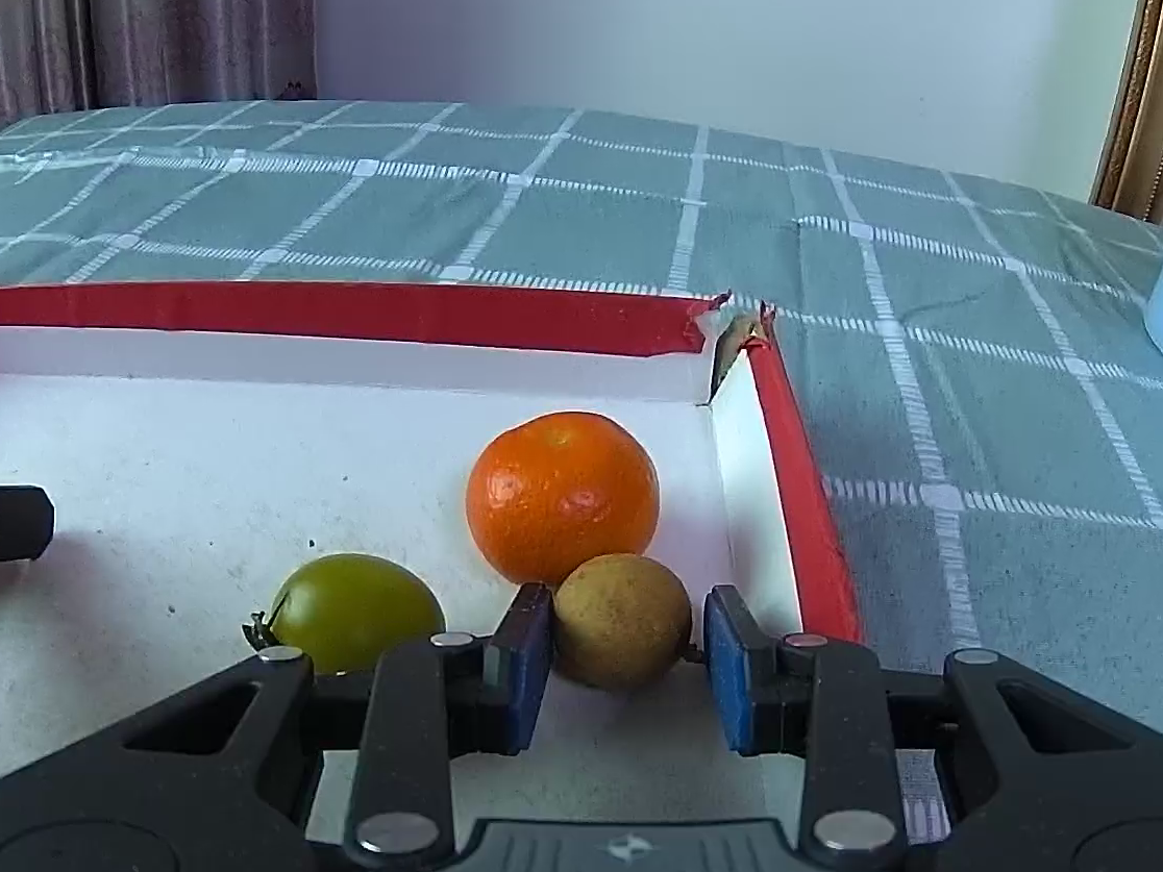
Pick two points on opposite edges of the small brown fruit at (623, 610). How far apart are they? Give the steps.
Actual size ≈ 2.4 cm
Edges: (623, 554), (623, 689)
Size in pixels = 689 − 554 = 135 px
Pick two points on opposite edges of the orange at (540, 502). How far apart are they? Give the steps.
Actual size ≈ 4.3 cm
Edges: (470, 529), (651, 462)
Size in pixels = √((651 − 470)² + (529 − 462)²) = 193 px
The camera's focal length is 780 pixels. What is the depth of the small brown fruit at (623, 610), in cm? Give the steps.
Depth = focal length × actual size ÷ size in pixels = 780 × 2.4 ÷ 135 = 13.9 cm
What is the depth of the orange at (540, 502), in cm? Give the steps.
Depth = focal length × actual size ÷ size in pixels = 780 × 4.3 ÷ 193 = 17.4 cm
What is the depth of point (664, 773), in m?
0.14
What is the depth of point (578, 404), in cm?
23.6
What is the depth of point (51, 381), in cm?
22.2
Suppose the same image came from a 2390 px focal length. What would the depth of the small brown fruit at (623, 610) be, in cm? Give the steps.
Depth = focal length × actual size ÷ size in pixels = 2390 × 2.4 ÷ 135 = 42.5 cm
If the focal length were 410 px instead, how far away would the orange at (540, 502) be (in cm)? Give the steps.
Depth = focal length × actual size ÷ size in pixels = 410 × 4.3 ÷ 193 = 9.1 cm
